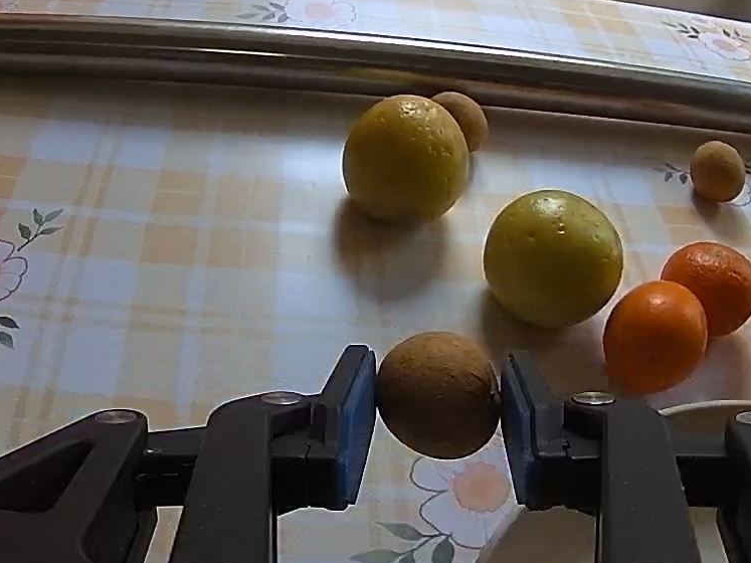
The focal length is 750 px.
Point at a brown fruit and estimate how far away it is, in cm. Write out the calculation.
Pixel: (438, 395)
Endpoints: (437, 332), (437, 458)
Size in the image = 458 − 332 = 126 px
Physical size ≈ 2.4 cm
Distance from the camera = focal length × physical size ÷ size in the image = 750 × 2.4 ÷ 126 = 14.3 cm
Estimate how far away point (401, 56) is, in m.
0.326
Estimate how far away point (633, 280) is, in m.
0.286
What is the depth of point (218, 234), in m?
0.261
